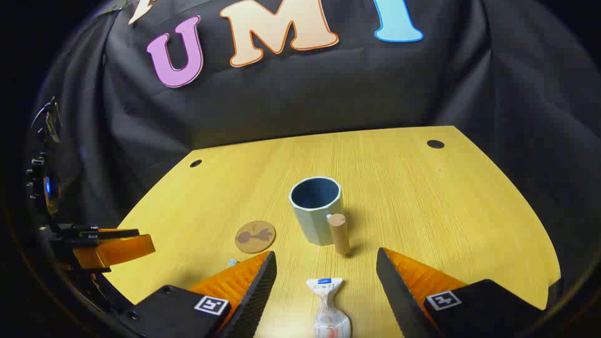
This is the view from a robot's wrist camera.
Q1. Planning a pinch grasp on the cup: how wide is it? (in inches)
A1. 2.5 inches.

Q2. For this image, determine the depth of the round cork coaster. (in inches)
A2. 13.2 inches.

